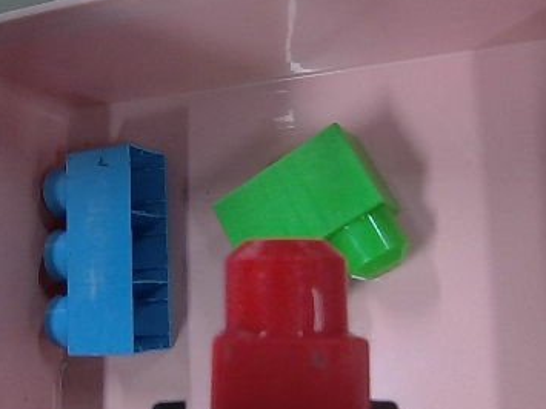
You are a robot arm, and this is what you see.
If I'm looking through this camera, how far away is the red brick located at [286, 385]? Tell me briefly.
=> The red brick located at [286, 385] is at a depth of 142 mm.
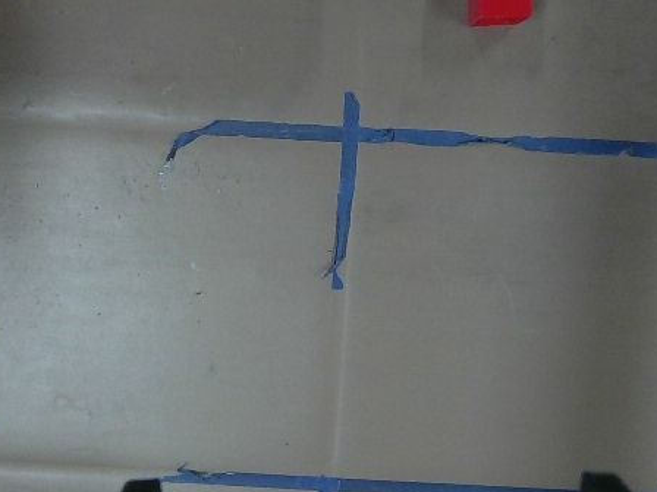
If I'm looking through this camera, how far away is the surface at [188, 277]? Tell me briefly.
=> The surface at [188, 277] is at a depth of 451 mm.
